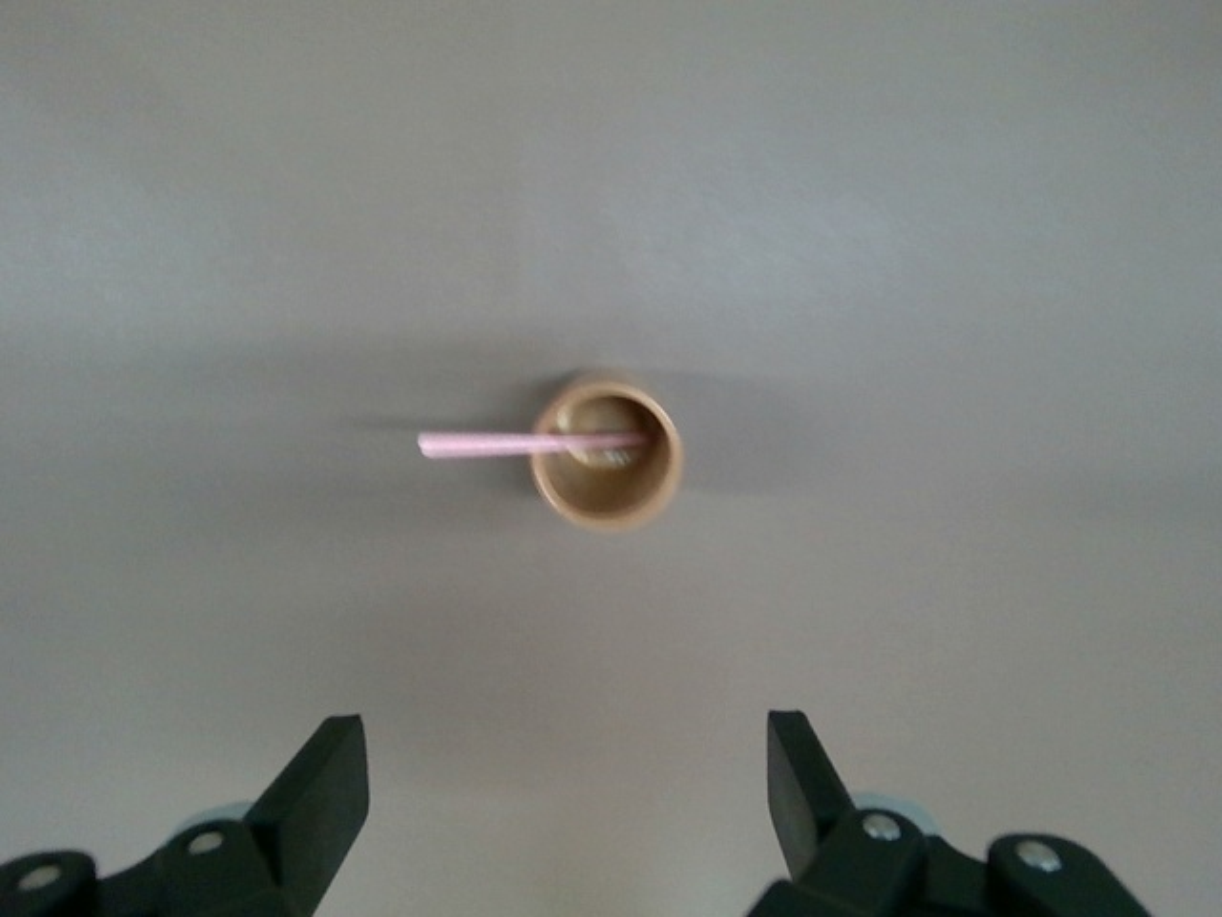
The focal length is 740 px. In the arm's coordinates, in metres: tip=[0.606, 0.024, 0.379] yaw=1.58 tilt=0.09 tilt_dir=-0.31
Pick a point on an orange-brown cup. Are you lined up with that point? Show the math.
Orange-brown cup: pixel (604, 488)
Going straight down, the gripper lands at: (608, 451)
Error right in the image ≈ -0.002 m
Error up in the image ≈ -0.020 m
Image right, in the arm's axes = (cos(yaw), sin(yaw)) = (cos(1.58), sin(1.58)) = (-0.009, 1.000)
Image up, in the arm's axes = (-sin(yaw), cos(yaw)) = (-1.000, -0.009)
Move = error right × image right + error up × image up = -0.002 × (-0.009, 1.000) + (-0.020) × (-1.000, -0.009) = (0.020, -0.002) m
New position = tip + move = (0.606, 0.024) + (0.020, -0.002) = (0.626, 0.022) m
Length of the move = √(0.020² + (-0.002)²) = 0.02010 m
Lined up (within 0.02 m)? 0.02010 ≥ 0.02, so no
